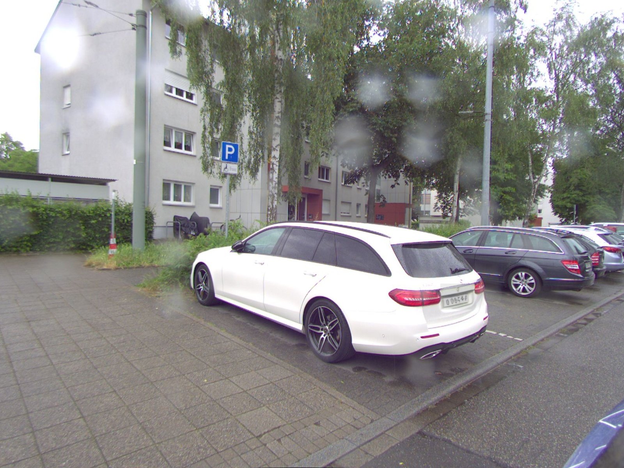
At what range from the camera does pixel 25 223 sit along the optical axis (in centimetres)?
1108

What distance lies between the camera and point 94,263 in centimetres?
938

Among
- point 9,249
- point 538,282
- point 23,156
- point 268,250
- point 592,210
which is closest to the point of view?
point 268,250

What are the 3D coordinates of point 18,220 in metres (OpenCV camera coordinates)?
(-8.51, -0.38, 10.95)

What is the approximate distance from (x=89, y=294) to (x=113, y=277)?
5.16 feet

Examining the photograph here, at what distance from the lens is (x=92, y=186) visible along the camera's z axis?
524 inches

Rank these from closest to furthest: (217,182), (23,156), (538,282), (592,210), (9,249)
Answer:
(538,282), (9,249), (217,182), (23,156), (592,210)

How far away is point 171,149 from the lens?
63.5 feet

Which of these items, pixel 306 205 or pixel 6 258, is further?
pixel 306 205

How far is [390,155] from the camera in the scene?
2330 cm

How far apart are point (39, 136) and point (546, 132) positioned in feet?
110

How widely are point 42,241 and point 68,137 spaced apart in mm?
13743

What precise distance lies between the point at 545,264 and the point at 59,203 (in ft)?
43.8

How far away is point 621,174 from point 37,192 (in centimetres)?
4011

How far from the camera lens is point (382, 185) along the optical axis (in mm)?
42461

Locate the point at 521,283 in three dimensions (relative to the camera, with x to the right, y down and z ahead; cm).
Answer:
(457, 104, 861)

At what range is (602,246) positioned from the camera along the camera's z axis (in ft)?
32.9

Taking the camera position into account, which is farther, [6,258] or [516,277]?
[6,258]

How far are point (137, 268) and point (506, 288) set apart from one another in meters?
8.76

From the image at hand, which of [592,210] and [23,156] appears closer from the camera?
[23,156]

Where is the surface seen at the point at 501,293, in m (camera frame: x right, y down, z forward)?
(4.15, 1.25, 8.63)

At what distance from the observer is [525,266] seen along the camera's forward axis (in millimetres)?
8503

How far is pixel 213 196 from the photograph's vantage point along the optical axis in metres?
23.8
